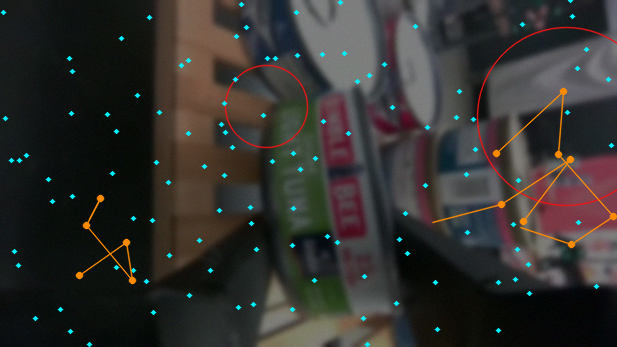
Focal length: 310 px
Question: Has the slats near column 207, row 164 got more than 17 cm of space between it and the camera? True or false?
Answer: false

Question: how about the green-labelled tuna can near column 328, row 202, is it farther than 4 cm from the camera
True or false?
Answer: true

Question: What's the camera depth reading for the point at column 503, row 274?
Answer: Somewhere near 6.3 cm.

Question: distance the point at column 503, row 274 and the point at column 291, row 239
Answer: Close to 4.9 cm.

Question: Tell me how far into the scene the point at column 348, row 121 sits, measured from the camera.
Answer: Approximately 8.6 cm.

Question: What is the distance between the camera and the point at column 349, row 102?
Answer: Somewhere near 9.0 cm.

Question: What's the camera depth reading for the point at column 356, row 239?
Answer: 8.2 cm.

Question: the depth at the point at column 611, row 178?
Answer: It's 316.4 cm away.

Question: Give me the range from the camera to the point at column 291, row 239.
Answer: I'd estimate 8.6 cm.

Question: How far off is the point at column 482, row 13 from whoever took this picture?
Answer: 288.4 cm from the camera.

